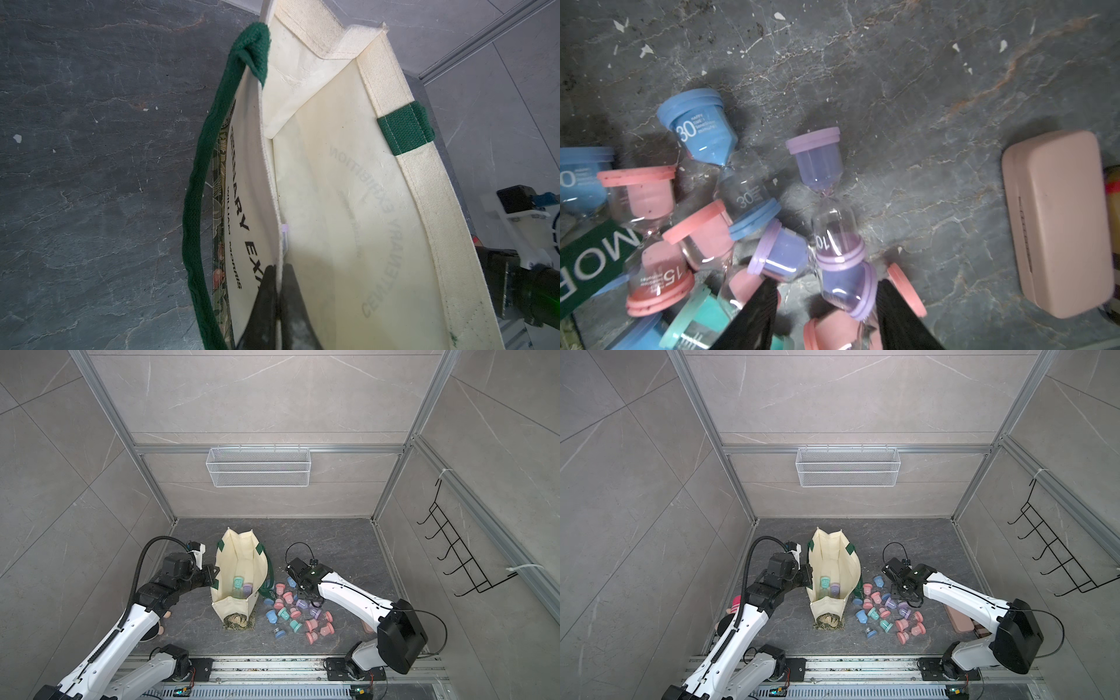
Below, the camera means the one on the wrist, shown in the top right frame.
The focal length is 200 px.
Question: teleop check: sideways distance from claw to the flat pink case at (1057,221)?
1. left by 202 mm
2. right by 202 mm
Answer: 2

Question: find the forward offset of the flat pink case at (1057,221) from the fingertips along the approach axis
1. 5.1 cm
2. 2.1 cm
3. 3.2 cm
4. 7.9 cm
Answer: 4

